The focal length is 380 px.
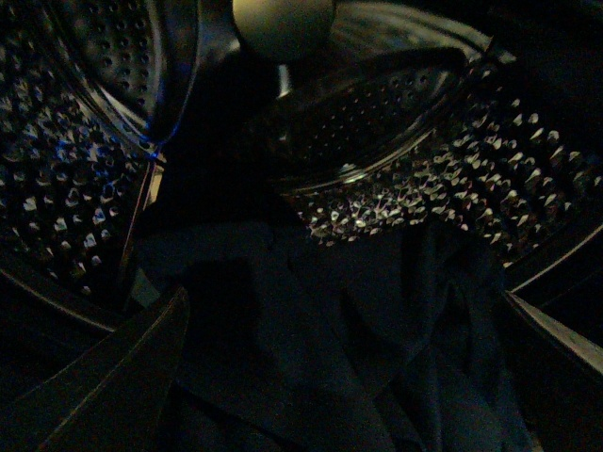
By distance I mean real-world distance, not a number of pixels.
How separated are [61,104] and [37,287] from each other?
255 mm

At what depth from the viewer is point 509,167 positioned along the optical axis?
399mm

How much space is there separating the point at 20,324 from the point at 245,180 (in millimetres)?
342

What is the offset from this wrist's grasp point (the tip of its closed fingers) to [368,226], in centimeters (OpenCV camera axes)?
(8.1, -2.5, 40.6)

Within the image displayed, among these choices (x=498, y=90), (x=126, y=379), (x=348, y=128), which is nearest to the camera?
(x=126, y=379)

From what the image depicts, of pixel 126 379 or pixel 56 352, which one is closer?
pixel 126 379

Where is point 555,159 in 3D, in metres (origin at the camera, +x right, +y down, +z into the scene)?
(0.237, -0.067, 0.347)

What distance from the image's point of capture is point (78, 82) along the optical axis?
403 millimetres

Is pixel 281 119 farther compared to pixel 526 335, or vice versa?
pixel 281 119

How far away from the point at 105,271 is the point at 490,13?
49.0 centimetres

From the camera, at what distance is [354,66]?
0.470 meters

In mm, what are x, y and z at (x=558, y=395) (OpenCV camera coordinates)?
(54, 35, 78)

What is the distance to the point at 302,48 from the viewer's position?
422mm

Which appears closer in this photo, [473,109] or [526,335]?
[526,335]

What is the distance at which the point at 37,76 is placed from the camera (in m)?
0.353

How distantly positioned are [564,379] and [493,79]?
452mm

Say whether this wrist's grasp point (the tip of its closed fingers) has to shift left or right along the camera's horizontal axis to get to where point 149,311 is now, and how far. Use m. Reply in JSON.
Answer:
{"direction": "left", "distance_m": 0.046}

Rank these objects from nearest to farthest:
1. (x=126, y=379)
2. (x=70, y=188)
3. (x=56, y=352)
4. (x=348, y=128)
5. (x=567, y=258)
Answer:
(x=126, y=379) < (x=56, y=352) < (x=567, y=258) < (x=70, y=188) < (x=348, y=128)

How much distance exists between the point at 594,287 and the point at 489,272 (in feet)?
0.212

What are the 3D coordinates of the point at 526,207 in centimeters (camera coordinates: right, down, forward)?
(22.1, -2.3, 36.6)

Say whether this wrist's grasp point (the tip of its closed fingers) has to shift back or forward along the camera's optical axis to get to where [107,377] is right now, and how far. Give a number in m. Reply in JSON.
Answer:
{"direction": "back", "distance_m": 0.033}

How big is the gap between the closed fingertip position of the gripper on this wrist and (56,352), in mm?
193

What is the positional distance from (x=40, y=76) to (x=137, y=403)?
398mm

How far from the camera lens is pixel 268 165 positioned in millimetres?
537

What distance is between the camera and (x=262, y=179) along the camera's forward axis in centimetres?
53.2

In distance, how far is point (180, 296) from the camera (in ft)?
0.328

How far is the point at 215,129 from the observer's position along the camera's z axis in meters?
0.469
